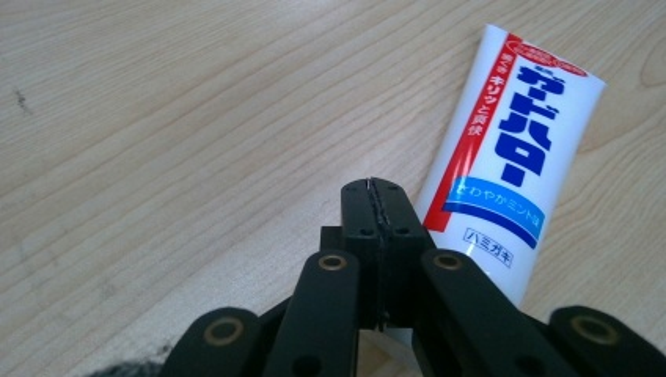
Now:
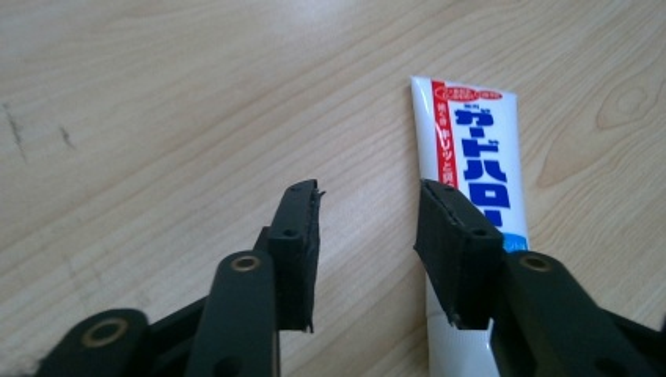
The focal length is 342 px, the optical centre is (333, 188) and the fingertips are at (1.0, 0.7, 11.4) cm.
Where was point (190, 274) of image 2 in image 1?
[165, 256]
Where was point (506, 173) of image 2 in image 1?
[552, 142]
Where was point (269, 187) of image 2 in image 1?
[259, 155]
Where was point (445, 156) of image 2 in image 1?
[487, 99]
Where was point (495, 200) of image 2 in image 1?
[525, 160]
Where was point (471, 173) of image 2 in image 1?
[509, 125]
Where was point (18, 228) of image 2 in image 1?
out of view
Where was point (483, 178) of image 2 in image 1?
[521, 134]
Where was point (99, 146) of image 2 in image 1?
[61, 111]
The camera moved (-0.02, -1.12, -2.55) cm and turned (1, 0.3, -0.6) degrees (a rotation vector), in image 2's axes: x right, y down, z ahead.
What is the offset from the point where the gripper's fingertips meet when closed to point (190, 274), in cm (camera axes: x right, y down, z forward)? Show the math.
In image 1: (165, 256)
Lens distortion: small
Corrected for the turn = (165, 256) rotated by (-1, -0.3, 0.6) degrees = (161, 261)
Parallax in x = 161 − 190 = -29 px
Pixels from centre = 161 − 333 = -172 px
Depth = (focal length × move right − pixels from centre × move ahead) / parallax = (342 × (-0.02) − (-172) × (-2.55)) / (-29) = (-6.84 − 438.6) / (-29) = -445.44 / (-29) = 15.4 cm
Right of the camera = (x − centre x) × depth / focal length = (190 − 333) × 15.4 / 342 = -6.4 cm
Down from the camera = (y − centre y) × depth / focal length = (274 − 188) × 15.4 / 342 = 3.9 cm
Offset = (right, down, depth) − fingertips = (-6.4, 3.9, 15.4) − (1.0, 0.7, 11.4) = (-7.4, 3.2, 4.0) cm
Is that point where the fingertips would close? no
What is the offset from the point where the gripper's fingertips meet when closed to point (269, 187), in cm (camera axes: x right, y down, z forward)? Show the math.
In image 1: (259, 155)
Lens distortion: small
Corrected for the turn = (259, 155) rotated by (-1, -0.3, 0.6) degrees = (258, 160)
Parallax in y = 160 − 187 = -27 px
Pixels from centre = 160 − 188 = -28 px
Depth = (focal length × move down − pixels from centre × move ahead) / parallax = (342 × (-1.12) − (-28) × (-2.55)) / (-27) = (-383.04 − 71.4) / (-27) = -454.44 / (-27) = 16.8 cm
Right of the camera = (x − centre x) × depth / focal length = (269 − 333) × 16.8 / 342 = -3.1 cm
Down from the camera = (y − centre y) × depth / focal length = (187 − 188) × 16.8 / 342 = 0.0 cm
Offset = (right, down, depth) − fingertips = (-3.1, 0.0, 16.8) − (1.0, 0.7, 11.4) = (-4.1, -0.7, 5.4) cm
Is that point where the fingertips would close? no
